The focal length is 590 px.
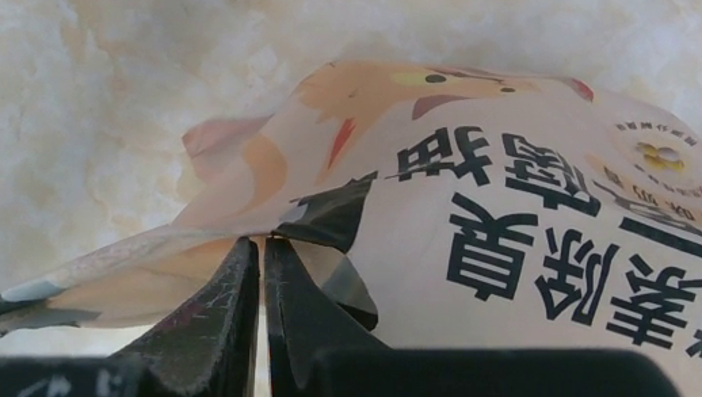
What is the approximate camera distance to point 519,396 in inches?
1.36

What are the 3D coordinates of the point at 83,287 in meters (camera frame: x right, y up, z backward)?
(-0.074, -0.025, -0.155)

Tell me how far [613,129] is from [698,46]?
0.576 feet

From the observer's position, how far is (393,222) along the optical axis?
147 millimetres

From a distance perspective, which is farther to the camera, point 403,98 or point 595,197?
point 403,98

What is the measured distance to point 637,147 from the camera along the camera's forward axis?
0.22m

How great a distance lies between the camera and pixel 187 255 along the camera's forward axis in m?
0.16

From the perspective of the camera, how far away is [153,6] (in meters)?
0.33

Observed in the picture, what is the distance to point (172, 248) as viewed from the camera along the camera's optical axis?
0.16m

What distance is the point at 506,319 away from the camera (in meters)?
0.15

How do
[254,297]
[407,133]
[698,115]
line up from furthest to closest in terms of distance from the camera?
[698,115] > [407,133] > [254,297]

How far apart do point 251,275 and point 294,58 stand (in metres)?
0.23

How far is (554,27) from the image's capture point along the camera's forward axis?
0.34 metres

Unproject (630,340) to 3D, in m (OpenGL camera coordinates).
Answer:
(0.073, -0.037, -0.165)

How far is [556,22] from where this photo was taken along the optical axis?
0.34 meters

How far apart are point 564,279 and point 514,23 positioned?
226mm

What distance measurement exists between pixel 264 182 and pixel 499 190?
0.08 meters

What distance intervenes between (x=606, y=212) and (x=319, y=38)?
21.8 centimetres

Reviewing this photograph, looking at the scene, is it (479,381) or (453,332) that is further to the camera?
(453,332)

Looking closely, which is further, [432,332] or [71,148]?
[71,148]

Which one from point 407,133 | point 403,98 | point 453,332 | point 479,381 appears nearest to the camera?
point 479,381

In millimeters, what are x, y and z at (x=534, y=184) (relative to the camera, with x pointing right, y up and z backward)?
(46, 4, -154)

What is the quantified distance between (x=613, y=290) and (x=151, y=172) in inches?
10.00
